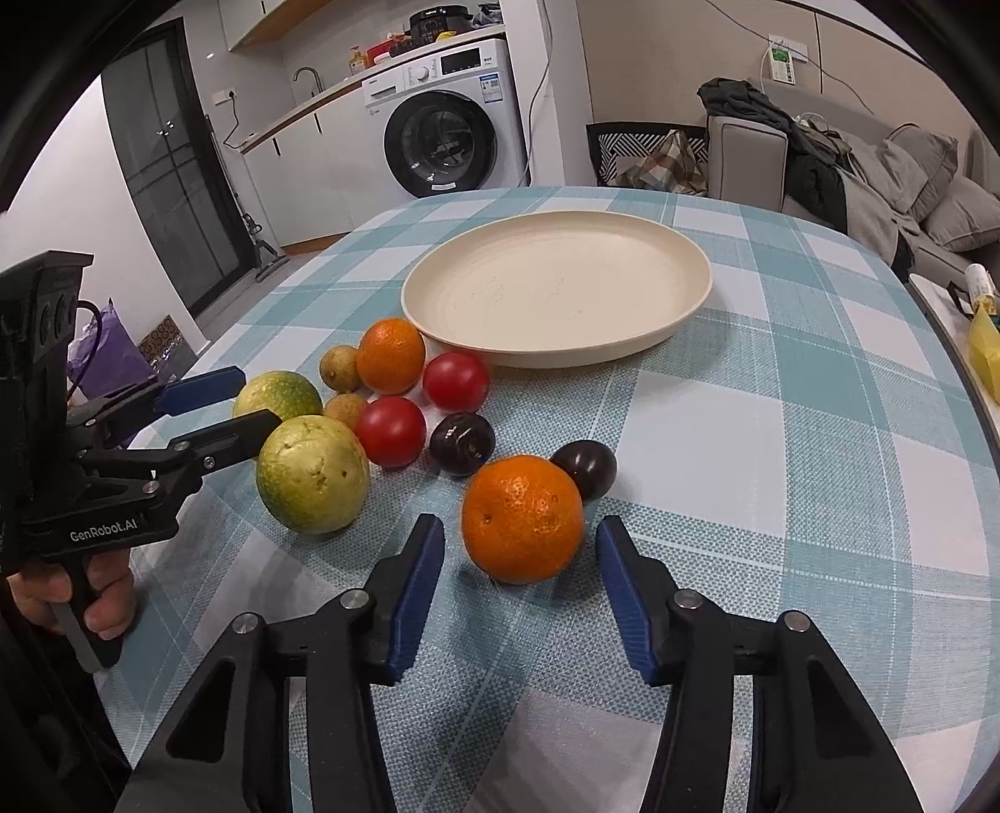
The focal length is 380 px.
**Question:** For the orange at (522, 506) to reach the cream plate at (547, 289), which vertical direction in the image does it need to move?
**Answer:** up

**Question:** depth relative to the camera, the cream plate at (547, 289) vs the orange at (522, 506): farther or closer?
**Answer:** farther

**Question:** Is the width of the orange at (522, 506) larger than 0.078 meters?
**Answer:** Nope.

